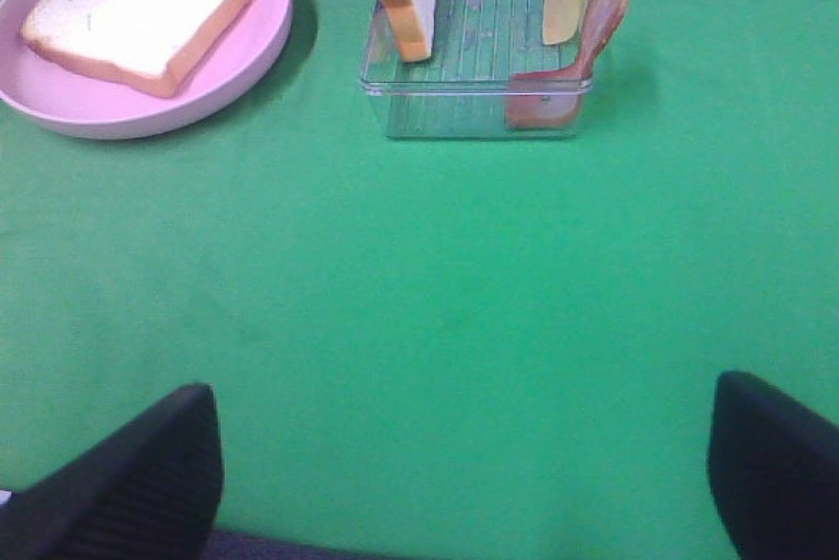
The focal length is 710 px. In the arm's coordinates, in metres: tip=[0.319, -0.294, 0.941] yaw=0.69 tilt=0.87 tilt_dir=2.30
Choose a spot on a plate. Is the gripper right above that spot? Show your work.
Plate: pixel (72, 103)
Spot straight below the gripper: (466, 555)
Error right in the image ≈ -0.252 m
Error up in the image ≈ 0.274 m
Image right, in the arm's axes = (cos(yaw), sin(yaw)) = (cos(0.69), sin(0.69)) = (0.771, 0.637)
Image up, in the arm's axes = (-sin(yaw), cos(yaw)) = (-0.637, 0.771)
Move = error right · image right + error up · image up = -0.252 · (0.771, 0.637) + 0.274 · (-0.637, 0.771) = (-0.369, 0.051) m
New position = tip + move = (0.319, -0.294) + (-0.369, 0.051) = (-0.050, -0.243) m
Distance to move = √((-0.369)² + 0.051²) = 0.373 m
Lined up (within 0.02 m)? 0.373 ≥ 0.02, so no
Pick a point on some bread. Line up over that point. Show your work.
Bread: pixel (132, 23)
Spot straight below the gripper: (466, 555)
Error right in the image ≈ -0.217 m
Error up in the image ≈ 0.325 m
Image right, in the arm's axes = (cos(yaw), sin(yaw)) = (cos(0.69), sin(0.69)) = (0.771, 0.637)
Image up, in the arm's axes = (-sin(yaw), cos(yaw)) = (-0.637, 0.771)
Move = error right · image right + error up · image up = -0.217 · (0.771, 0.637) + 0.325 · (-0.637, 0.771) = (-0.374, 0.112) m
New position = tip + move = (0.319, -0.294) + (-0.374, 0.112) = (-0.055, -0.182) m
Distance to move = √((-0.374)² + 0.112²) = 0.390 m
Already lined up (within 0.02 m)? 0.390 ≥ 0.02, so no
